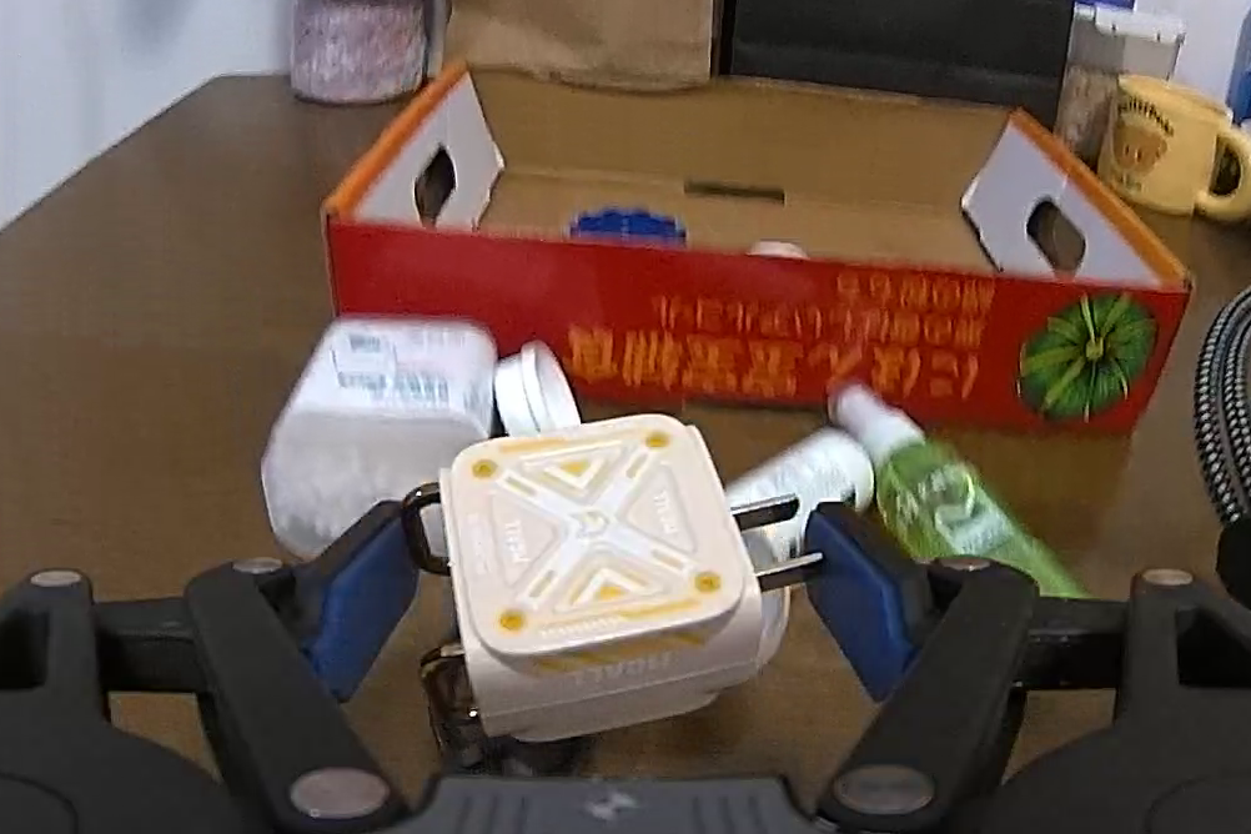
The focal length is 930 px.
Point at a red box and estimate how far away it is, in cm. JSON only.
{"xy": [929, 295], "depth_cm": 31.6}
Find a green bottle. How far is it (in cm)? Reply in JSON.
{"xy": [935, 503], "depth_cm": 26.6}
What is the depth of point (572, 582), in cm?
12.2
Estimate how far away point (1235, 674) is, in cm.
7.5
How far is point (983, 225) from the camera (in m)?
0.507
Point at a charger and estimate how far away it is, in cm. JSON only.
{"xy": [596, 548], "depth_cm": 12.6}
